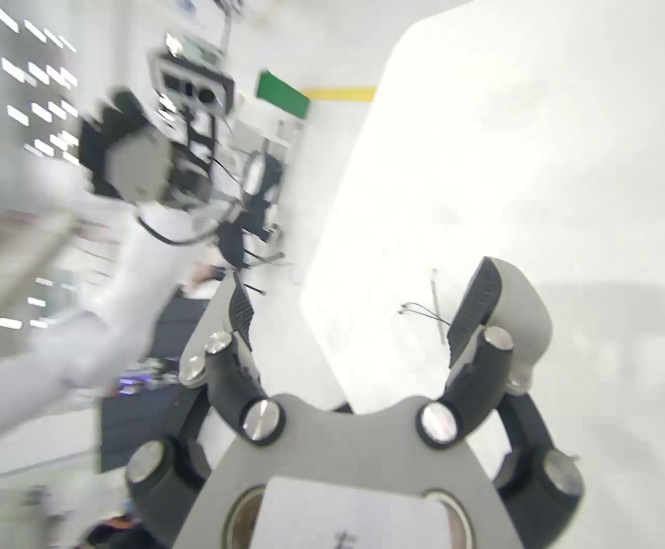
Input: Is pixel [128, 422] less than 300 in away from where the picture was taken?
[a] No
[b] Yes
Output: b
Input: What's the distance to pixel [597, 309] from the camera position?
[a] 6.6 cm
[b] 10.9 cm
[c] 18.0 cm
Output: c
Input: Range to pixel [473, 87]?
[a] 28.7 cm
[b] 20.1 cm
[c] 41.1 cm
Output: a
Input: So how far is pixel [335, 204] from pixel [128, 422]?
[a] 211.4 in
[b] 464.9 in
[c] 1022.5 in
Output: a
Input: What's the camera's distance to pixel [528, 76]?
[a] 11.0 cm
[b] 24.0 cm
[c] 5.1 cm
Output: b
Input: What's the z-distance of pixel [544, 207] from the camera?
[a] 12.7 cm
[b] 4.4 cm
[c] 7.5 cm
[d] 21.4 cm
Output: d
